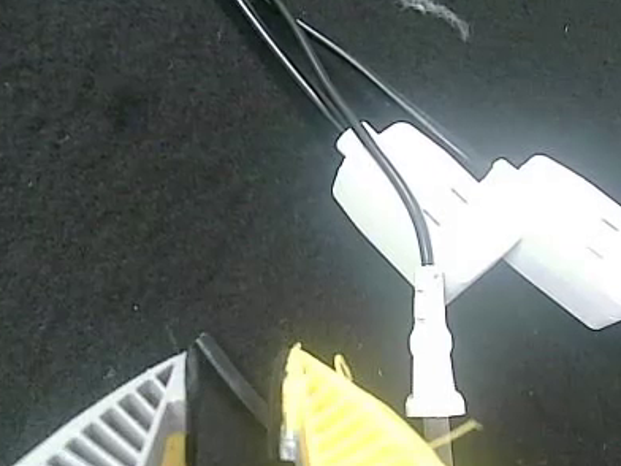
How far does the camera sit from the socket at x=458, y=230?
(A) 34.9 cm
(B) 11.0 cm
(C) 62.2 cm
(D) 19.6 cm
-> D
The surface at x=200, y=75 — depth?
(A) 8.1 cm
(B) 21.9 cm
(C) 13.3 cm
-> B
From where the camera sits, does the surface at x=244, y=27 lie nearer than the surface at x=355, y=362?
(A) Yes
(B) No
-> B
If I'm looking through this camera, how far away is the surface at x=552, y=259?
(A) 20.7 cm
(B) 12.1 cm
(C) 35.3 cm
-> A
